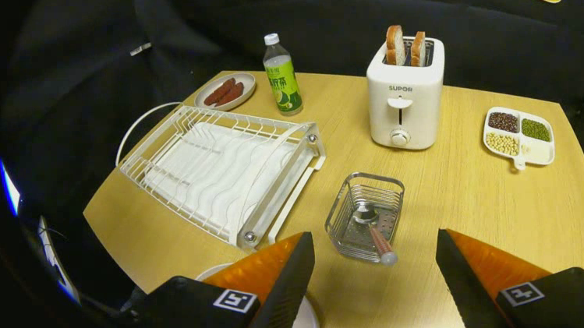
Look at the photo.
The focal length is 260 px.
(1) Measure how far the round table at (x=540, y=218) and the green-labelled bottle at (x=281, y=75) are from each other. Tell me briefly.
Solution: Close to 547 mm.
(2) Report the depth value at the point at (x=363, y=128). Answer in a sentence.
Solution: It's about 474 mm away.
(3) At what distance from the camera does the round table at (x=540, y=218) appear? Answer in a sentence.
Solution: It's 229 mm away.
(4) Camera distance of the green-labelled bottle at (x=281, y=75)? Answer in a sentence.
Solution: I'd estimate 490 mm.
